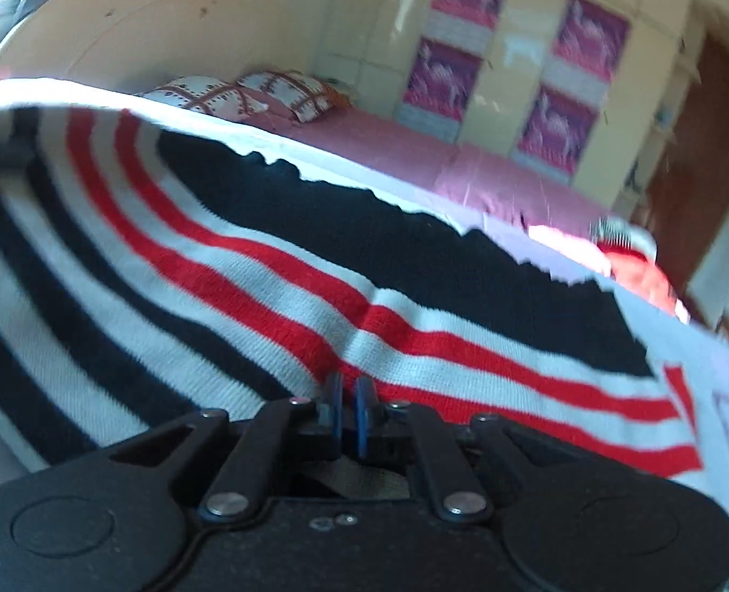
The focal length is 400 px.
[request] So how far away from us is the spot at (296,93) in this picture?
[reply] Depth: 1.49 m.
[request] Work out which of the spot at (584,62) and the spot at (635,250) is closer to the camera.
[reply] That's the spot at (635,250).
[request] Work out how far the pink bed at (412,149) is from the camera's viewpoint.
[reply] Roughly 1.54 m from the viewpoint.
